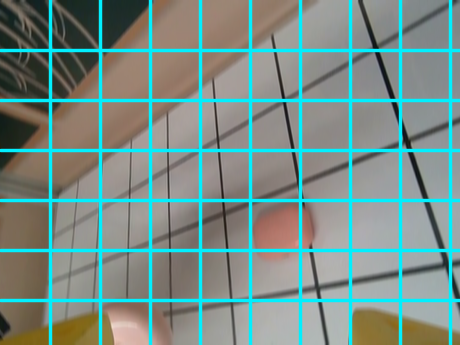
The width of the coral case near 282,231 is 6 centimetres.
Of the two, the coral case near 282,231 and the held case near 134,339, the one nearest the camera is the held case.
